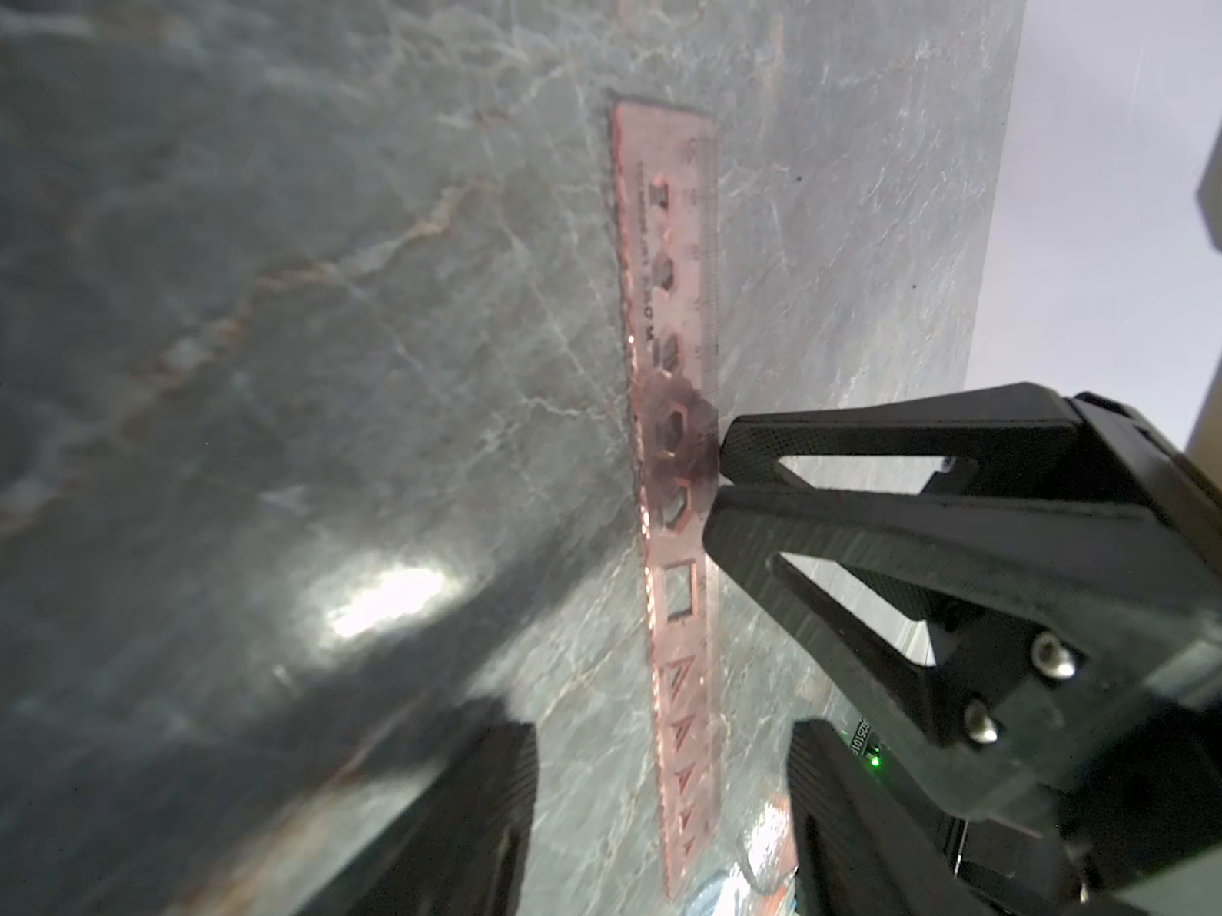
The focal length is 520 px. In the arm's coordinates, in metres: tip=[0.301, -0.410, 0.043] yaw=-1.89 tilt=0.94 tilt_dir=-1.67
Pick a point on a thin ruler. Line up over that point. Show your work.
Thin ruler: at (660, 139)
Spot straight below the gripper: (569, 694)
Gap right in the image ≈ 0.027 m
Gap up in the image ≈ 0.100 m
Image right, in the arm's axes = (cos(yaw), sin(yaw)) = (cos(-1.89), sin(-1.89)) = (-0.314, -0.949)
Image up, in the arm's axes = (-sin(yaw), cos(yaw)) = (0.949, -0.314)
Move = gap right · image right + gap up · image up = 0.027 · (-0.314, -0.949) + 0.100 · (0.949, -0.314) = (0.086, -0.057) m
Target = tip + move = (0.301, -0.410) + (0.086, -0.057) = (0.387, -0.467) m
Length of the move = √(0.086² + (-0.057)²) = 0.103 m
Already lined up (within 0.02 m)? 0.103 ≥ 0.02, so no
